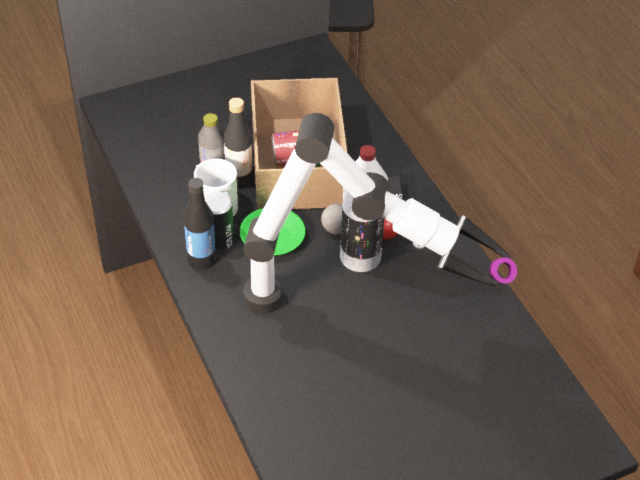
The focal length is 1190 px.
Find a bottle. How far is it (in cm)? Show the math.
Location: (239, 144)
Edge pixels: (224, 143), (251, 143)
Apparent size = 251 − 224 = 27 px
True size ≈ 5.9 cm
Distance = focal length × true size / apparent size = 1190 × 5.9 / 27 = 260.0 cm
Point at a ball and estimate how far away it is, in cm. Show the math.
Location: (332, 218)
Edge pixels: (331, 232), (332, 204)
Apparent size = √((332 − 331)² + (232 − 204)²) = 28 px
True size ≈ 6.0 cm
Distance = focal length × true size / apparent size = 1190 × 6.0 / 28 = 255.0 cm
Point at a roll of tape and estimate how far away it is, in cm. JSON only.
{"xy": [511, 268], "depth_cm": 227.4}
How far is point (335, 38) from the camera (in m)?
4.078
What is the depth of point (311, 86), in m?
2.758
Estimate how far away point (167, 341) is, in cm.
318.4
